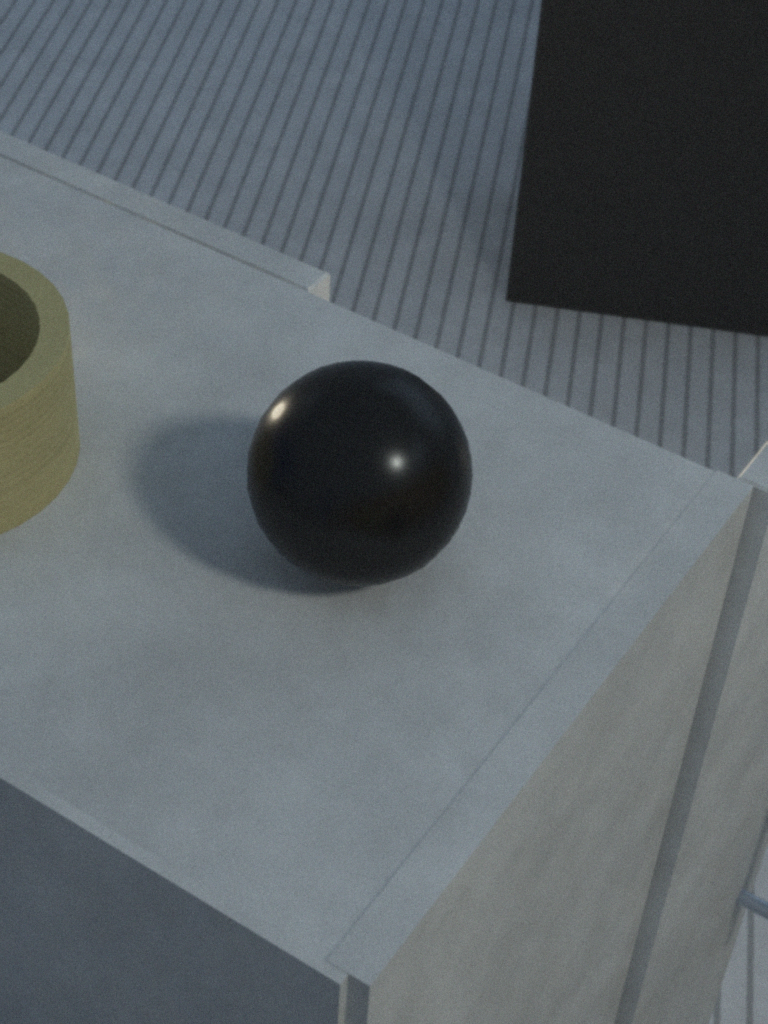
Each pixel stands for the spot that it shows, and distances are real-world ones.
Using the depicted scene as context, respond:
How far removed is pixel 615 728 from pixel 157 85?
2.863 metres

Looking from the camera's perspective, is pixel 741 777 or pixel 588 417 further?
pixel 741 777

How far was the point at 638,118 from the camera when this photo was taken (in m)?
2.576

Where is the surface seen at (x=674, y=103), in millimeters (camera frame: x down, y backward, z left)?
(-579, -2551, -412)

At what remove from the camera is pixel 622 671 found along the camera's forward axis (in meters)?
0.536

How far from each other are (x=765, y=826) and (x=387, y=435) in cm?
48.6

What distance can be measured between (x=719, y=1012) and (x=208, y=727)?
1.557m

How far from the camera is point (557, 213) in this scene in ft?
8.874

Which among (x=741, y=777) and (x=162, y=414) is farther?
(x=741, y=777)

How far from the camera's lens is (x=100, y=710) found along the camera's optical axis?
50.5cm

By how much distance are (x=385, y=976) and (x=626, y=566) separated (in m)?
0.163

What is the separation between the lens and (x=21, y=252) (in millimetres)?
661

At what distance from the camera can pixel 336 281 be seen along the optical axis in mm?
2849

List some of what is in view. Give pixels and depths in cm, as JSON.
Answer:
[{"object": "ball", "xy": [359, 473], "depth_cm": 49.9}]

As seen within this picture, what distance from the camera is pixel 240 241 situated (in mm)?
673

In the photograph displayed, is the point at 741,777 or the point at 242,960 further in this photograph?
the point at 741,777

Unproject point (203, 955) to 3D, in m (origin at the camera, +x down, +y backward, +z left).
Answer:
(0.118, -0.478, 0.048)

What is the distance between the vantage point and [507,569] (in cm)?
55.4
